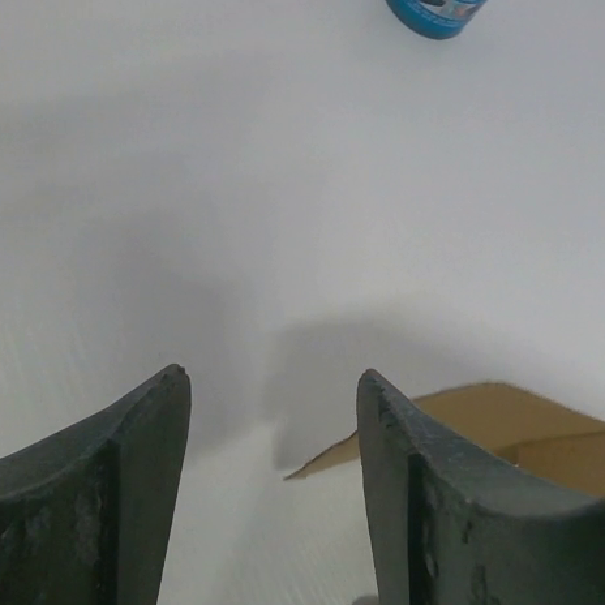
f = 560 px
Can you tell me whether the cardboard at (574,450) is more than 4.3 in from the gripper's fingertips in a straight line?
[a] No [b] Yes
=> b
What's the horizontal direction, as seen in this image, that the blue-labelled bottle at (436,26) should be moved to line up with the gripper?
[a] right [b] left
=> b
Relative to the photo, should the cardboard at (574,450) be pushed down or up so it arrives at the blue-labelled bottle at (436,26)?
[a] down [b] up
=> b
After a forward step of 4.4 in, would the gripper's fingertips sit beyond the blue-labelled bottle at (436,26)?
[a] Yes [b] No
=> b
